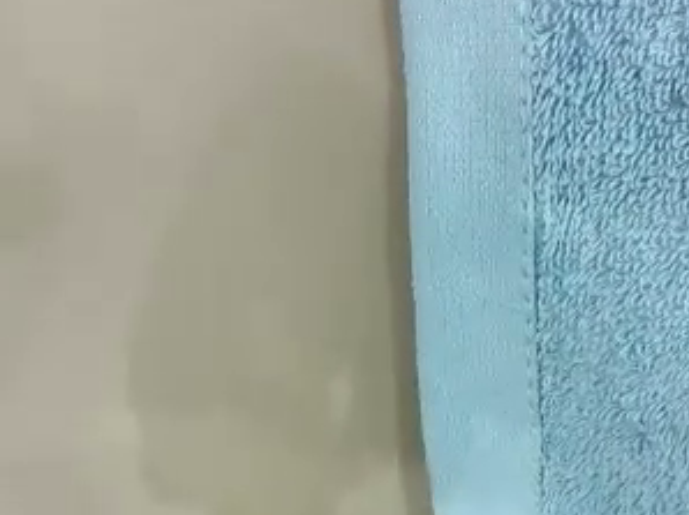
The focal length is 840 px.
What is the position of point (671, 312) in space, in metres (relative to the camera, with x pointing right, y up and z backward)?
(0.049, -0.008, -0.120)

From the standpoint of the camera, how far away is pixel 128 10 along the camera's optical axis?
0.385 ft

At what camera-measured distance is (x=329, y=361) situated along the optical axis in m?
0.129

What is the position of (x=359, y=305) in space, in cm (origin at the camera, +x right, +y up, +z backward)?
(0.2, -0.7, -12.6)

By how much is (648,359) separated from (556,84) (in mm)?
45

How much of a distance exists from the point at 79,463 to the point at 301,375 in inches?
1.74

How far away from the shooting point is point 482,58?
0.114 metres

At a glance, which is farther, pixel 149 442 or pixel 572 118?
pixel 149 442

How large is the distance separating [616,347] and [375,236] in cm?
4.0

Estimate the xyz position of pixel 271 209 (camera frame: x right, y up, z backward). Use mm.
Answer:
(-11, 7, -123)

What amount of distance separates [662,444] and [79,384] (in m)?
0.097

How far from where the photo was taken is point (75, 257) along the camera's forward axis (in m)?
0.129

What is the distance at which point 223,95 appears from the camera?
11.9 centimetres

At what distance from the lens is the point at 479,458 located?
0.131 m

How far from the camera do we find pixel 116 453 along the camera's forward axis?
0.137m

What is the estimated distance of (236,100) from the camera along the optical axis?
11.9 centimetres

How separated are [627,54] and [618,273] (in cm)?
3.3

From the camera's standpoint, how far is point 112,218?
126 millimetres

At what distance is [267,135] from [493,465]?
0.207 ft

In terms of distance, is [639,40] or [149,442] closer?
[639,40]
